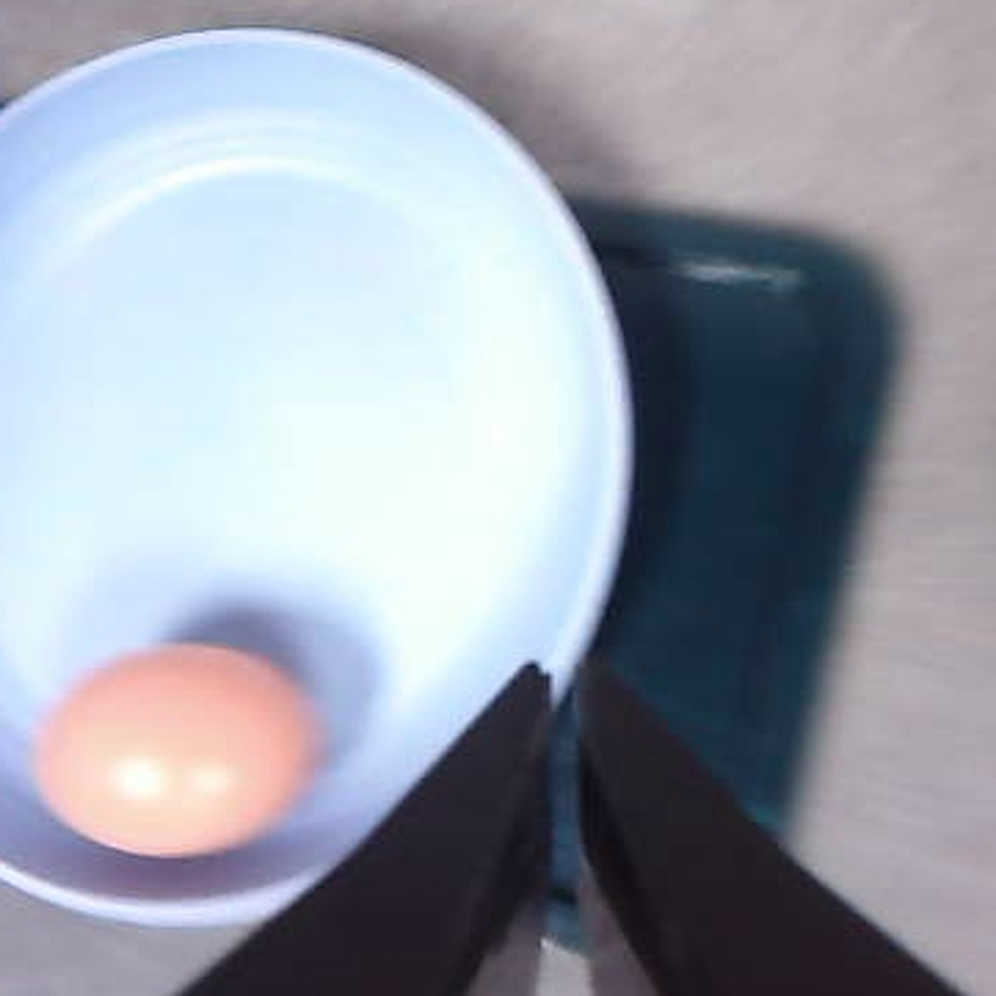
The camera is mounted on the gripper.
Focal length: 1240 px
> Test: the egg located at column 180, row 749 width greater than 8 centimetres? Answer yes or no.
No
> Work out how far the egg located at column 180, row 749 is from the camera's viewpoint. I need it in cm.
Roughly 25.5 centimetres.
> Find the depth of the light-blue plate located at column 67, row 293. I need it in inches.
Close to 12.4 inches.
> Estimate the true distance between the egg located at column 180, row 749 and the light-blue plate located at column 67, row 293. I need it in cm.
The distance is about 12.3 centimetres.
